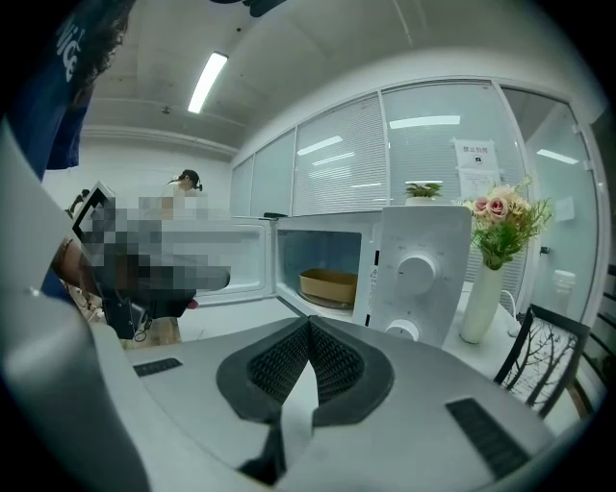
The tan food container at pixel (327, 285) lies at a distance from the white microwave at pixel (419, 280) of about 24.1 centimeters.
The actual distance between the surface at (273, 121) and the surface at (274, 274) is close to 263.9 centimeters.
Between the white microwave at pixel (419, 280) and the tan food container at pixel (327, 285), the one lying at greater depth is the tan food container.
The z-distance from the camera to the surface at (387, 202) is 102.9 centimeters.
Taking depth into account, the surface at (368, 180) and the surface at (387, 202) are 25.5 centimeters apart.
The surface at (397, 332) has a depth from the camera of 13.2 centimeters.
